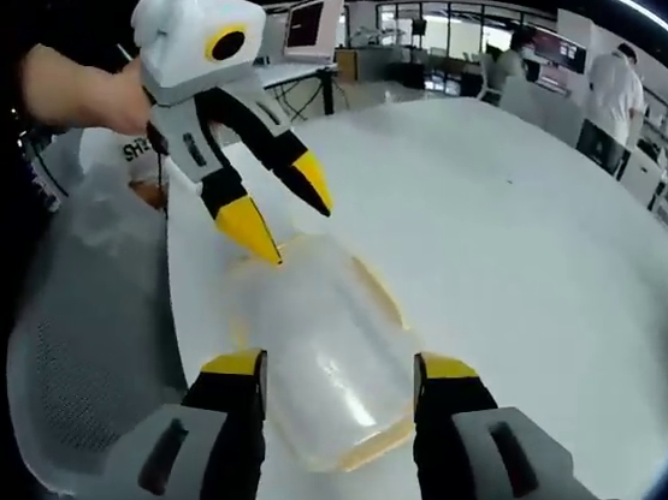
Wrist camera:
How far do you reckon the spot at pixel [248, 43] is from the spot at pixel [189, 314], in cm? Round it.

28 centimetres.

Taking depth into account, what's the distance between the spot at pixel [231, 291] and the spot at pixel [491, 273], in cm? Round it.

31 centimetres.

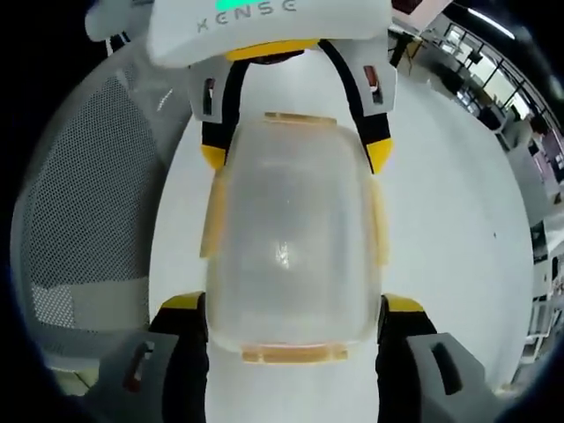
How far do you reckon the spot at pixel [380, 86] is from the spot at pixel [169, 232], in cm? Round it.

23 centimetres.

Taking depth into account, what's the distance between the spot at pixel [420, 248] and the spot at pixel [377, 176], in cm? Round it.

11 centimetres.

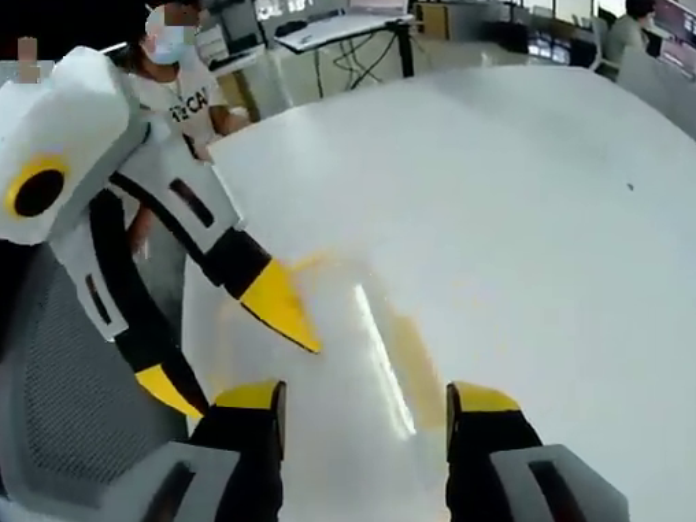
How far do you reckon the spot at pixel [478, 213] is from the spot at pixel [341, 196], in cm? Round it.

16 centimetres.

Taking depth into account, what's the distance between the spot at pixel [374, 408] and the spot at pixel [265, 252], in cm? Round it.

14 centimetres.

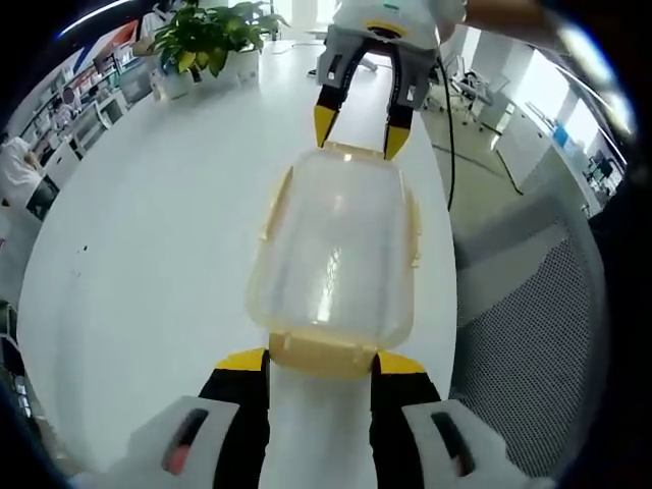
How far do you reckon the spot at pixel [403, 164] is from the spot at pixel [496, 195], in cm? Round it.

199 centimetres.

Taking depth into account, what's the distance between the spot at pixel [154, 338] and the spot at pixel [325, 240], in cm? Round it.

22 centimetres.

